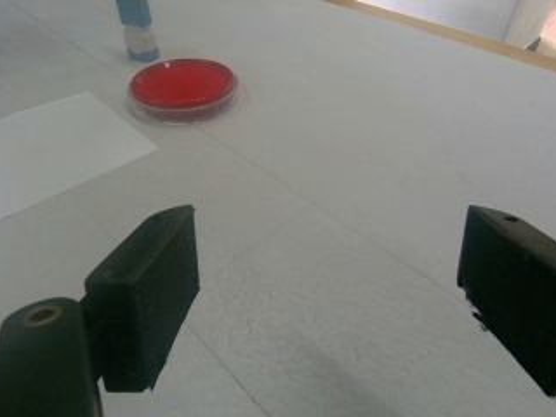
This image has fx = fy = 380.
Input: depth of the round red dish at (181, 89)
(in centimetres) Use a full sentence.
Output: From the viewpoint of this photo, the round red dish at (181, 89) is 27.7 cm away.
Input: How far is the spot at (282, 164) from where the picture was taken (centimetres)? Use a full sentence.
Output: The camera is separated from the spot at (282, 164) by 23.4 cm.
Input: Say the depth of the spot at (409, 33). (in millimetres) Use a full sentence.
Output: The distance between the lens and the spot at (409, 33) is 408 mm.
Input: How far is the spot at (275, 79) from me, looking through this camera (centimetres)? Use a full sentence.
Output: The distance between the lens and the spot at (275, 79) is 32.0 cm.
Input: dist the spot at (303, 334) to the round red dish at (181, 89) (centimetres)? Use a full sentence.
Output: The 3D distance between the spot at (303, 334) and the round red dish at (181, 89) comes to 20.2 cm.
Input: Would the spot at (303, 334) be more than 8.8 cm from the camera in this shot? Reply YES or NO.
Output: YES.
